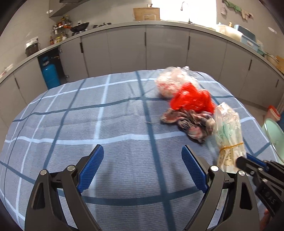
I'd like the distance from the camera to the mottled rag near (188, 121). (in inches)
7.4
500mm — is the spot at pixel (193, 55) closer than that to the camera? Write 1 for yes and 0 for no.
0
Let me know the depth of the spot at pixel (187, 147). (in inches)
4.0
